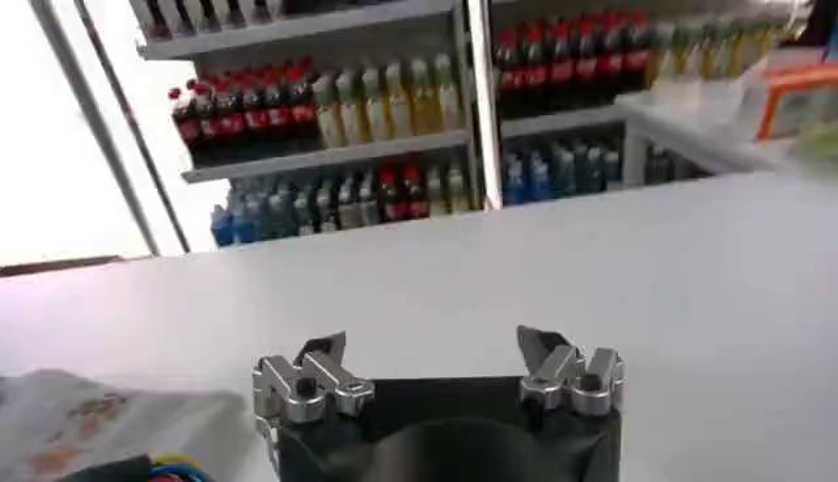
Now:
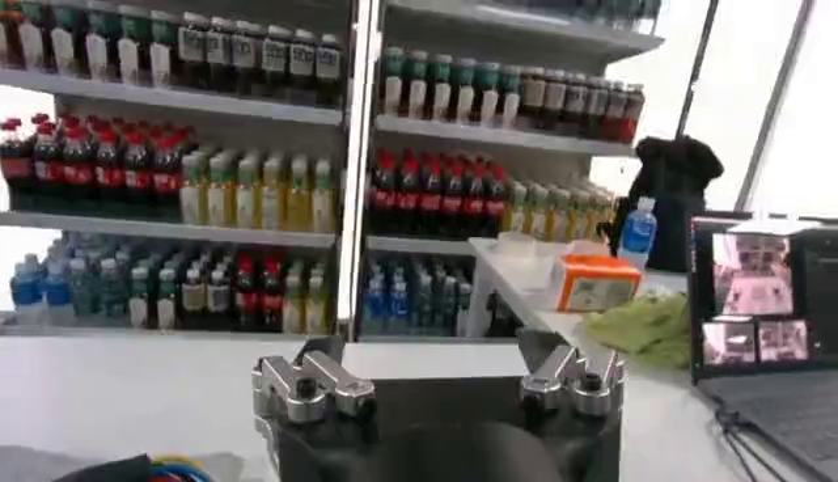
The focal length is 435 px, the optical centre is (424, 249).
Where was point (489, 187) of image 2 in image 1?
[627, 38]
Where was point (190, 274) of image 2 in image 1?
[342, 196]
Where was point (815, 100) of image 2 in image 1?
out of view
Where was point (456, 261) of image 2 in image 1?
[594, 134]
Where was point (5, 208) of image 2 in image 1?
[190, 168]
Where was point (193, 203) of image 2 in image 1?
[331, 127]
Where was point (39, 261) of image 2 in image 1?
[224, 208]
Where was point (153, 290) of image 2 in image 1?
[315, 216]
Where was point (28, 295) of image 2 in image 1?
[225, 237]
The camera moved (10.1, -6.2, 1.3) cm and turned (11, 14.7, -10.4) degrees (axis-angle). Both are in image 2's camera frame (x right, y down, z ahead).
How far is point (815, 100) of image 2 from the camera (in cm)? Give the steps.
In image 1: out of view, so can't triangulate
Depth ≈ 205.4 cm
